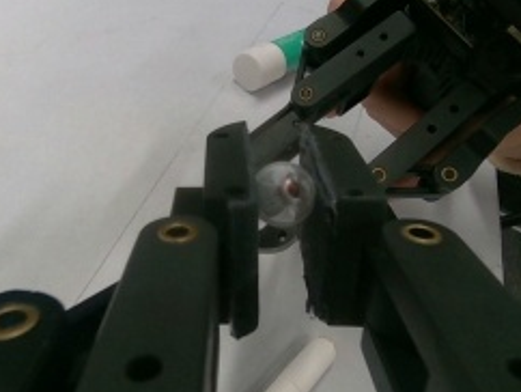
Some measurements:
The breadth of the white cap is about 24 mm.
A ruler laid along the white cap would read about 35 mm.
